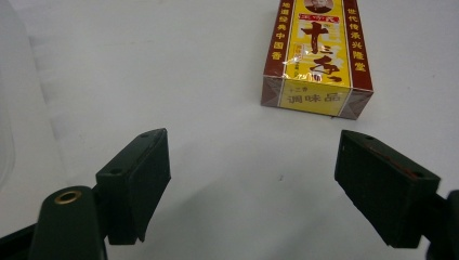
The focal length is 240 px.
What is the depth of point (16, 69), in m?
0.175
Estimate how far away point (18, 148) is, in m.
0.135
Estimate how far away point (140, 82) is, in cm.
16.5
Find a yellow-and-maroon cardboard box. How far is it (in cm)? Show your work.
Pixel: (316, 77)
Edges: (270, 47), (367, 61)
Size in pixels = sqrt((367 - 270)^2 + (61 - 47)^2) = 98 px
True size: about 5.7 cm
Depth = focal length * true size / size in pixels = 240 * 5.7 / 98 = 14.0 cm
